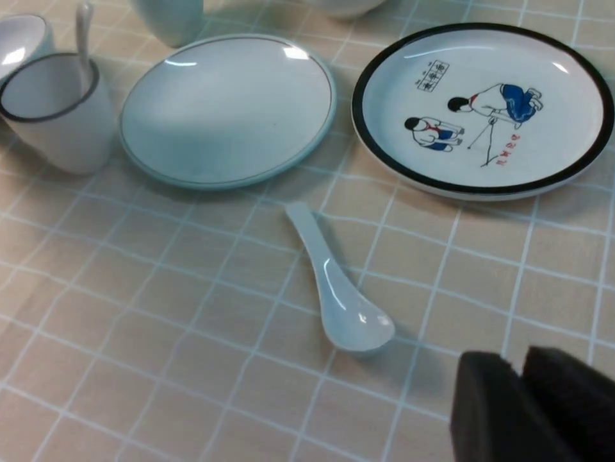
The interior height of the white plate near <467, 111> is 1.9 centimetres.
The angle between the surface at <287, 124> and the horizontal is 11°.
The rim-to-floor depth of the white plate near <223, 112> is 1.5 centimetres.
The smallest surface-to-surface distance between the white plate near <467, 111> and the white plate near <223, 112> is 1.6 centimetres.
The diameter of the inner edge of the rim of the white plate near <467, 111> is 18.3 centimetres.
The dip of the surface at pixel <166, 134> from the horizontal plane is 10°.
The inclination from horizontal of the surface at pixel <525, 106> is 1°.
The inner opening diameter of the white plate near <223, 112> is 16.5 centimetres.
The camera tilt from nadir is 36°.
